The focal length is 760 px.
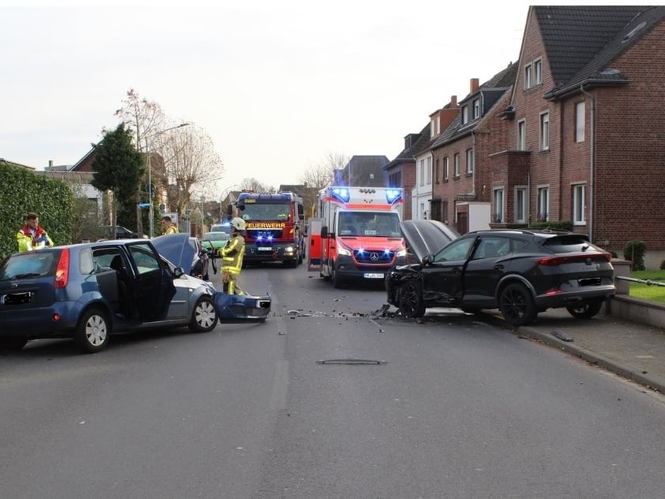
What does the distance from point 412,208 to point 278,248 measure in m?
28.0

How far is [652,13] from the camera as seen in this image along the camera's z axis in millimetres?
29193

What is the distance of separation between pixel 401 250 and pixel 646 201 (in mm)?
10968

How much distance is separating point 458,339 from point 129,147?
35365 mm

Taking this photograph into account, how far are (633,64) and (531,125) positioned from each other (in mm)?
5909

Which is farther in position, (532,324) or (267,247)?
(267,247)

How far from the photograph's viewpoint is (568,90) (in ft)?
91.2

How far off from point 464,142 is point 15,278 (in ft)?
112

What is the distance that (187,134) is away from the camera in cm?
6286

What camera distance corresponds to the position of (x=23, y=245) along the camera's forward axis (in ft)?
44.7

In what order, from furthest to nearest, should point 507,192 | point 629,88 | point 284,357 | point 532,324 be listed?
point 507,192
point 629,88
point 532,324
point 284,357

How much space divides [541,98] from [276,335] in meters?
22.5

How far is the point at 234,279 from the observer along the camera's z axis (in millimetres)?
14577

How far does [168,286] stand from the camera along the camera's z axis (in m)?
11.6

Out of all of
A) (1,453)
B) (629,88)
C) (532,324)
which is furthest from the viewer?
(629,88)

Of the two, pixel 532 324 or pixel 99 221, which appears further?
pixel 99 221

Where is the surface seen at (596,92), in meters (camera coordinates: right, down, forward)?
(9.20, -5.48, 26.70)

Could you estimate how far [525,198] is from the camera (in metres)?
32.2

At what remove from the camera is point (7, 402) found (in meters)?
7.54

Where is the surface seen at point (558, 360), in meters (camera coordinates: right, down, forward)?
(2.91, 1.43, 9.86)

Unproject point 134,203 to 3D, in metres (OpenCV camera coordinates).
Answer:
(-12.17, -2.83, 46.70)

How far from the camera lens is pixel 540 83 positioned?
102 feet

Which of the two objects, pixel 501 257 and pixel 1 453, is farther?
pixel 501 257
